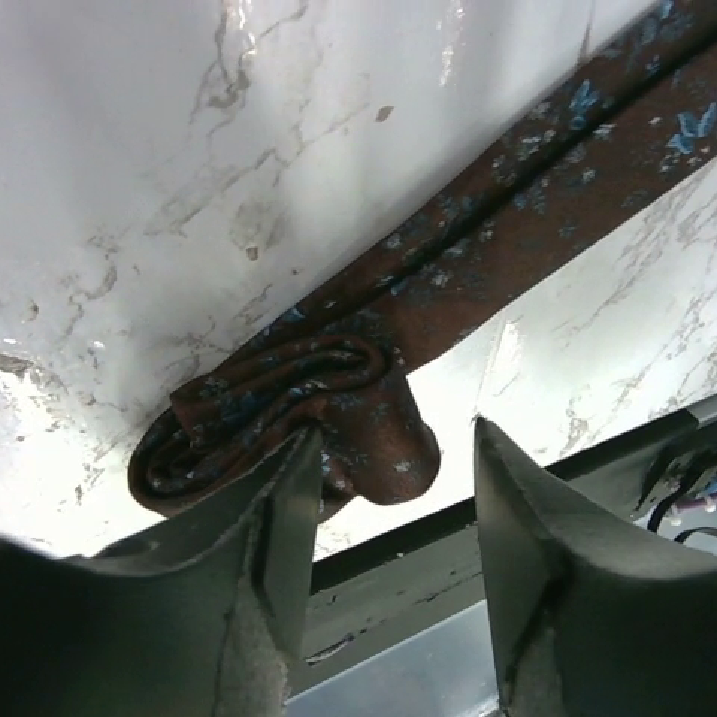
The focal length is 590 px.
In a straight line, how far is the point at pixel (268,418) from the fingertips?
~3.3 centimeters
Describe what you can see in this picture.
A dark brown cloth with a blue floral pattern lies partly bunched up on a white marbled surface, with two dark gripper fingers in the foreground.
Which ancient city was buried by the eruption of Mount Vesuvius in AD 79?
The Roman city of Pompeii was buried by that eruption.
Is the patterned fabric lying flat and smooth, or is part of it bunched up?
Partly bunched and folded
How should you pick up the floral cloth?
Gently pinch a raised fold
